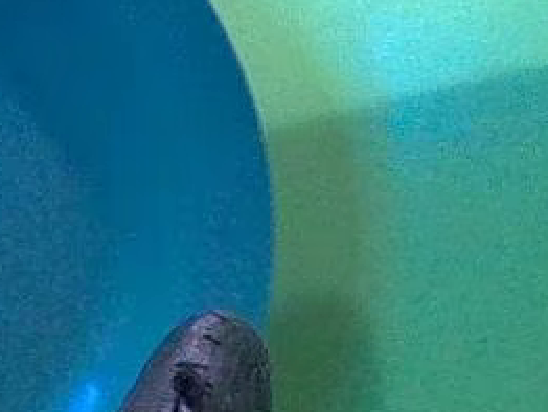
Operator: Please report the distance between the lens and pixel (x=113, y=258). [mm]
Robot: That's 229 millimetres.
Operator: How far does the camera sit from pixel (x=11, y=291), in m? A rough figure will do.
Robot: Somewhere near 0.23 metres.
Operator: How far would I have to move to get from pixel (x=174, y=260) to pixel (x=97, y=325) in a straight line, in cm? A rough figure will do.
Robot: It's about 3 centimetres.
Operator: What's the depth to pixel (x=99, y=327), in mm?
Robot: 230 millimetres or so.
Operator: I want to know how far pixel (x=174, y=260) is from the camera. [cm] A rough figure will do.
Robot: Estimated at 22 centimetres.
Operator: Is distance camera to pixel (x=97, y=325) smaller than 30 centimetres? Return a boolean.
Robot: true
